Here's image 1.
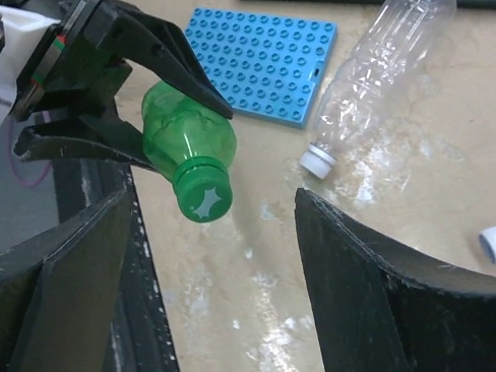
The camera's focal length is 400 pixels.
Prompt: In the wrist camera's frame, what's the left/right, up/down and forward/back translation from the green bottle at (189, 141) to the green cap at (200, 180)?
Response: 0.8 centimetres to the right; 2.0 centimetres down; 2.9 centimetres back.

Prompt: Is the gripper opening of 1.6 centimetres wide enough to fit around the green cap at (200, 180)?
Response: No.

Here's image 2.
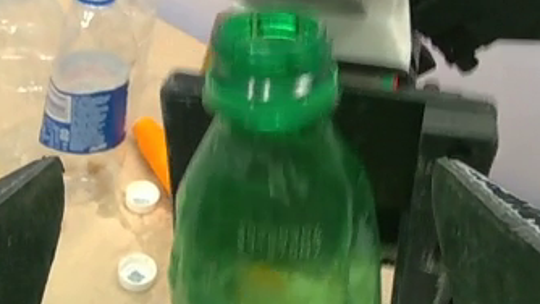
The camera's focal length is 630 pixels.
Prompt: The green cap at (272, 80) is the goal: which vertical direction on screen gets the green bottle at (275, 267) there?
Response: Up.

